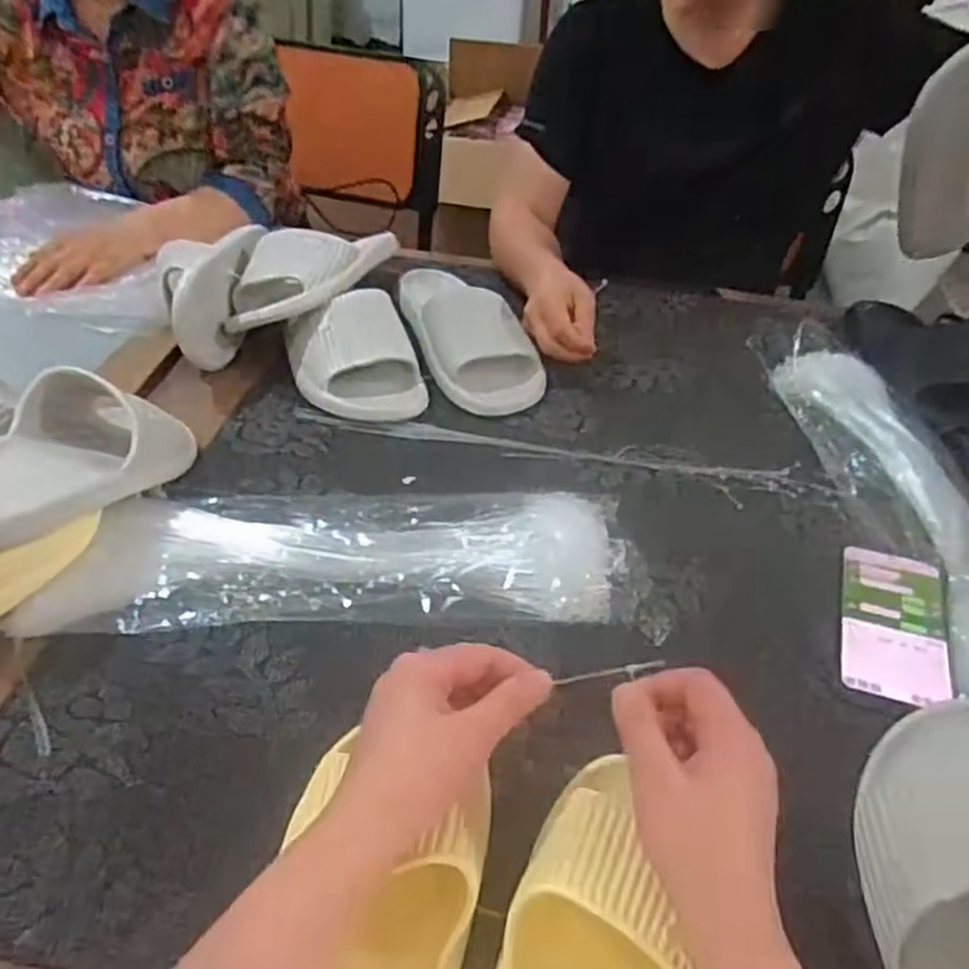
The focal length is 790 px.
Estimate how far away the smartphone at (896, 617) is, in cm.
58.1
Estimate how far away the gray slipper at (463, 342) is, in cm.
85.5
